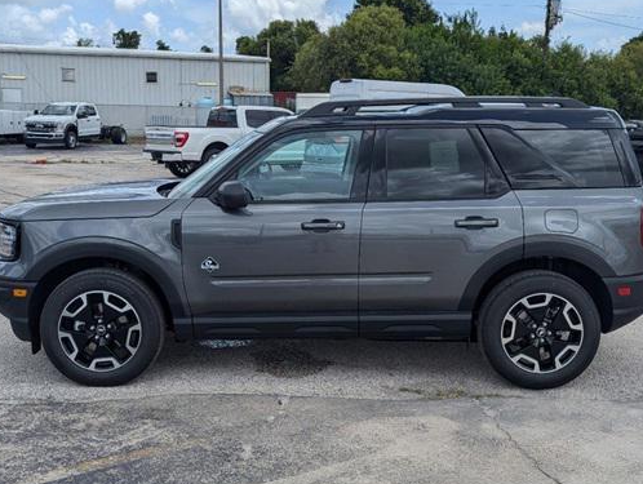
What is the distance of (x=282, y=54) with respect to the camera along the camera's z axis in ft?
262

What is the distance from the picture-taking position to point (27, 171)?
21.2 meters

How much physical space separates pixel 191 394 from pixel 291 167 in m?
1.57

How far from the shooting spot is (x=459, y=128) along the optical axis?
16.0 feet

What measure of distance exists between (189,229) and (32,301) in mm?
1098

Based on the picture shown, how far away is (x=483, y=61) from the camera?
109 feet

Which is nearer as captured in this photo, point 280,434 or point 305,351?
point 280,434

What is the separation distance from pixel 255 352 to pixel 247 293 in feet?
3.24

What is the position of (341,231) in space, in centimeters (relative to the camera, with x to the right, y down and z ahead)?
(12, -6, 467)

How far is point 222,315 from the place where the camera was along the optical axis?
15.7 feet

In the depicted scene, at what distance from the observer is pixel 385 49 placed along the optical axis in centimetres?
4193

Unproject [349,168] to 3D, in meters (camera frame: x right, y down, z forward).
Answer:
(0.18, -0.47, 4.83)

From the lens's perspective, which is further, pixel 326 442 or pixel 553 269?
pixel 553 269

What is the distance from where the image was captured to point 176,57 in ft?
139

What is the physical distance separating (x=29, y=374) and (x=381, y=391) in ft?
7.78

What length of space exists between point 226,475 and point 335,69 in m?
43.1

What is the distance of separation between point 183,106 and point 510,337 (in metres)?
39.3

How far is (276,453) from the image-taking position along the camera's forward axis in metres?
3.95

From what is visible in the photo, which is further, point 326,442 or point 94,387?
point 94,387

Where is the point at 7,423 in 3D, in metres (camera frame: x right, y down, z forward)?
(-1.79, 1.04, 4.33)

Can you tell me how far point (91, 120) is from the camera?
3315 centimetres
